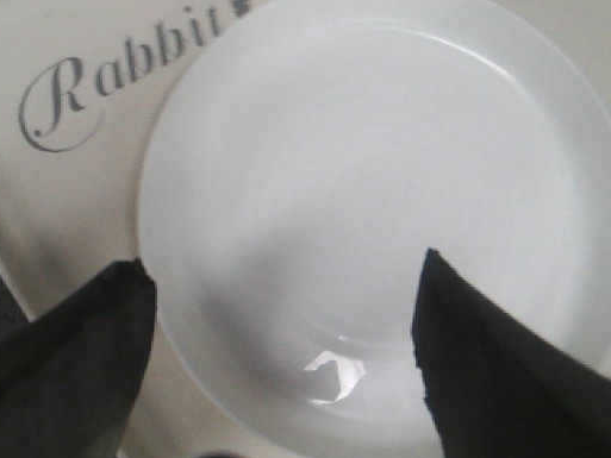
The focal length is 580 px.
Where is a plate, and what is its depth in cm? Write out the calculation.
Position in the image: (380, 118)
Edge pixels: (176, 348), (588, 85)
Span in pixels = sqrt((588 - 176)^2 + (348 - 85)^2) = 489 px
True span: about 18.3 cm
Depth = focal length * true span / span in pixels = 580 * 18.3 / 489 = 21.7 cm
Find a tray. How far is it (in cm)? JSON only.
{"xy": [44, 62], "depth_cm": 21.2}
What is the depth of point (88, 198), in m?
0.20
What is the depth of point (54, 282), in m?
0.20
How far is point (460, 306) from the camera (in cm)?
9.9
